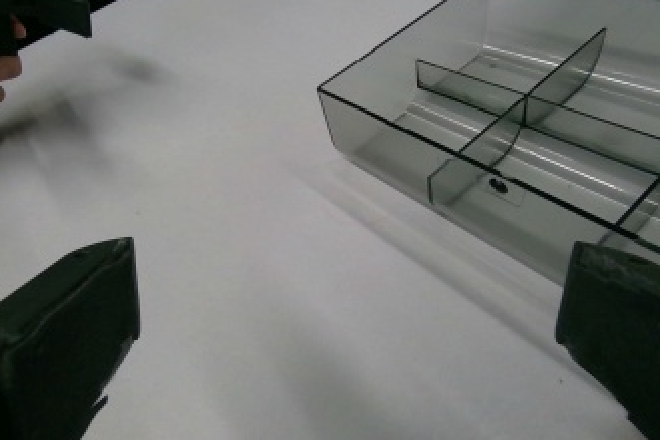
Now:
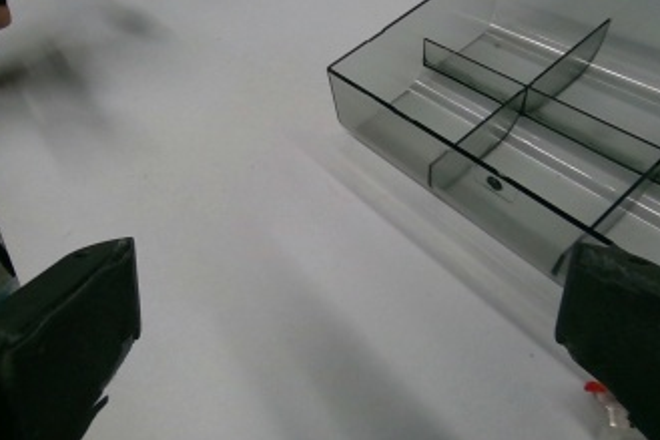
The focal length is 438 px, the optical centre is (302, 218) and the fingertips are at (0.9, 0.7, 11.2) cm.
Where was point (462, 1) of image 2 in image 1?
[453, 24]
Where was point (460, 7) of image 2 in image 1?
[452, 31]
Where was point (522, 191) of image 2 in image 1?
[530, 190]
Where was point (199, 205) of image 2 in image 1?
[193, 238]
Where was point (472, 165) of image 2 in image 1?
[476, 177]
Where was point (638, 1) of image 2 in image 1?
[633, 8]
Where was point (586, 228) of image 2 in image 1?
[610, 225]
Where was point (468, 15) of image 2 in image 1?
[460, 39]
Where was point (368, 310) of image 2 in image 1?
[370, 337]
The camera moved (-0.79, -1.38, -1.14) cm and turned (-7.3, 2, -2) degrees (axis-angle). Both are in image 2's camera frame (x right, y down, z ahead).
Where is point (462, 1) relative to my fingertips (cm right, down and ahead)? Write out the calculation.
Match in image 1: (453, 24)
Lens distortion: small
Without the rotation = (453, 24) rotated by (7.3, -2, 2) degrees = (454, -39)
Parallax in y = -39 - 1 = -40 px
Pixels from centre = -39 - 218 = -257 px
Depth = (focal length * move down - pixels from centre * move ahead) / parallax = (438 * (-1.38) - (-257) * (-1.14)) / (-40) = (-604.44 - 292.98) / (-40) = -897.42 / (-40) = 22.4 cm
Right of the camera ≈ 8.3 cm
Down from the camera ≈ -11.2 cm
Offset = (right, down, depth) - fingertips = (8.3, -11.2, 22.4) - (0.9, 0.7, 11.2) = (7.4, -11.9, 11.2) cm
Between the fingers? no
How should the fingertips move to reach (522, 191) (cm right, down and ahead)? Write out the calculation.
Match in image 1: (530, 190)
Lens distortion: small
Without the rotation = (530, 190) rotated by (7.3, -2, 2) degrees = (516, 142)
Parallax in y = 142 - 191 = -49 px
Pixels from centre = 142 - 218 = -76 px
Depth = (focal length * move down - pixels from centre * move ahead) / parallax = (438 * (-1.38) - (-76) * (-1.14)) / (-49) = (-604.44 - 86.64) / (-49) = -691.08 / (-49) = 14.1 cm
Right of the camera = (x - centre x) * depth / focal length = (522 - 302) * 14.1 / 438 = 7.1 cm
Down from the camera = (y - centre y) * depth / focal length = (191 - 218) * 14.1 / 438 = -0.9 cm
Offset = (right, down, depth) - fingertips = (7.1, -0.9, 14.1) - (0.9, 0.7, 11.2) = (6.2, -1.6, 2.9) cm
Between the fingers? no
